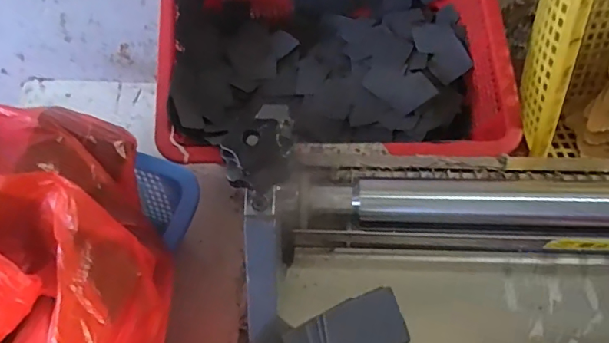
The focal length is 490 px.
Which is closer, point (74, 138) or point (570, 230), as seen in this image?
point (570, 230)

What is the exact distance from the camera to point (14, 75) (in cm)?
83.1

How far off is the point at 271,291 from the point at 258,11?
0.470 metres

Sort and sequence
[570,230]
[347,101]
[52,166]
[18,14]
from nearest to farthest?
[570,230], [52,166], [347,101], [18,14]

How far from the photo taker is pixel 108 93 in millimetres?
719

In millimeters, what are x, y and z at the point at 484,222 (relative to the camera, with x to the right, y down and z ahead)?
(141, 40, 388)

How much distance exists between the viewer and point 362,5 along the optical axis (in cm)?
68.8

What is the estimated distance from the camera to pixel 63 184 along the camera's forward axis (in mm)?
359

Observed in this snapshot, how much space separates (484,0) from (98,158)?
46.3 centimetres

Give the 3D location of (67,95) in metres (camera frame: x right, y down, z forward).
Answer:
(-0.348, -0.112, 0.716)

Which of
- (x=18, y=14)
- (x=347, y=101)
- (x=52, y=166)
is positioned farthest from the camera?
(x=18, y=14)

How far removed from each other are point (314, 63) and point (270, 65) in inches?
2.29

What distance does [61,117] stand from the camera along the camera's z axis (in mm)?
451

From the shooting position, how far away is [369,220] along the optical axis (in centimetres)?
38.3

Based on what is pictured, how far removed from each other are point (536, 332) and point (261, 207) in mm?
230

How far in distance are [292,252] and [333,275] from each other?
0.038 m

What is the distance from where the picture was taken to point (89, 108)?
70.0cm

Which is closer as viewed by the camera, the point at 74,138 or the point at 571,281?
the point at 571,281

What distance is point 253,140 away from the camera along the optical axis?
11.62 inches

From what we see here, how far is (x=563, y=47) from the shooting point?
18.64 inches

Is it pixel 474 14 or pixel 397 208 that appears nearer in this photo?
pixel 397 208

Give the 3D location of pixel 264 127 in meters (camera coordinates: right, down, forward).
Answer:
(-0.024, -0.027, 0.296)

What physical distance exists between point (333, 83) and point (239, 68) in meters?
0.124
